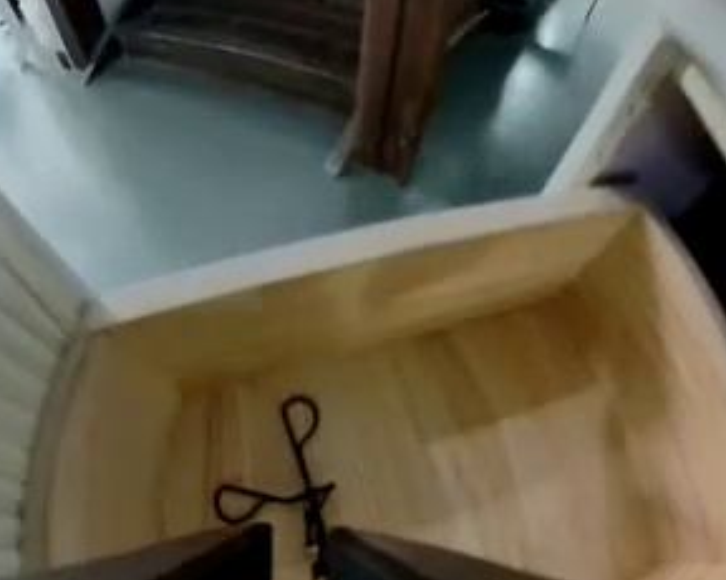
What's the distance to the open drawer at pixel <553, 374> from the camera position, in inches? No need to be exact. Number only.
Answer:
10
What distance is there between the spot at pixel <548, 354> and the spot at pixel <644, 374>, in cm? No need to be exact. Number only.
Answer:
6
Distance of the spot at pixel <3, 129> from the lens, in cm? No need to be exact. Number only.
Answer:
104
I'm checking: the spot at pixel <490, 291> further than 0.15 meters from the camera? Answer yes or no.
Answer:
Yes.
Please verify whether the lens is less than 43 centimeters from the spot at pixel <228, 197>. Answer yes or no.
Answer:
No.
